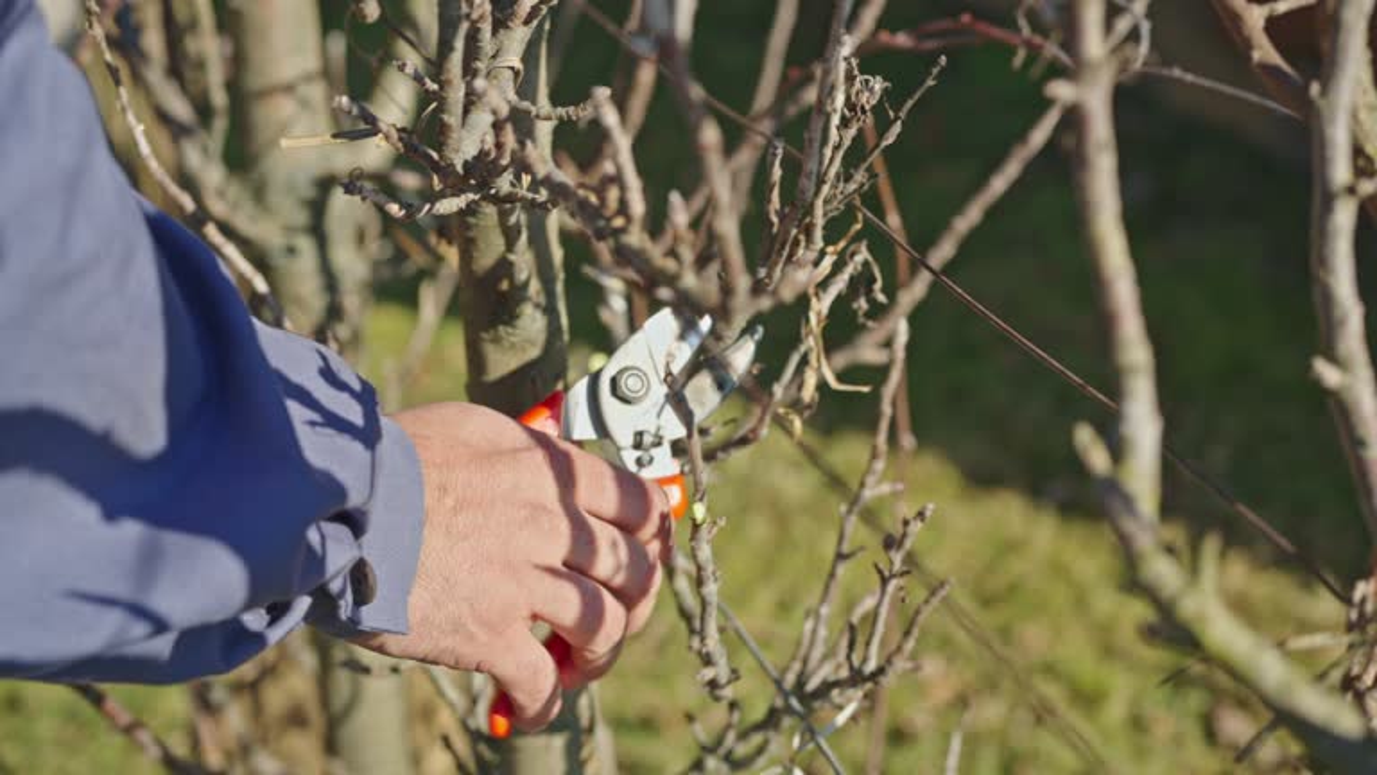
**Question:** What distance separates the pruning shears at x=642, y=417 from pixel x=386, y=564?
Options: 12.9 cm | 42.1 cm | 23.3 cm
**Answer:** 12.9 cm

**Question:** For this photo, is the pruning shears or pixel x=33, y=185 closer to the camera?
Options: pixel x=33, y=185 | the pruning shears
**Answer:** pixel x=33, y=185

**Question:** Pixel x=0, y=465 is less than 50 cm from camera, true?
Options: No | Yes
**Answer:** No

**Question:** Length of the straight line joining pixel x=0, y=465 and pixel x=33, y=185?
Options: 9.2 cm | 6.4 cm
**Answer:** 9.2 cm

**Question:** Distance of pixel x=386, y=564 from the lens?
Options: 135.7 cm | 43.2 cm | 24.4 cm | 76.6 cm
**Answer:** 76.6 cm

**Question:** What is the depth value of pixel x=230, y=522?
Options: 137.8 cm | 272.7 cm | 69.6 cm | 539.6 cm
**Answer:** 69.6 cm

